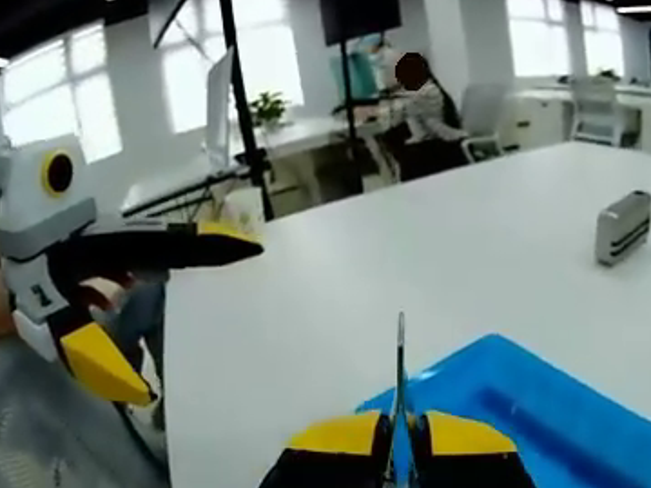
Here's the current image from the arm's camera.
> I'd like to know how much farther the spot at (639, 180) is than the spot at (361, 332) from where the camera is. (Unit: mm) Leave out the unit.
212
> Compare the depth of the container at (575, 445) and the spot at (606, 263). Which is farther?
spot at (606, 263)
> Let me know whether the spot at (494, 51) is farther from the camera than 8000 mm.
no
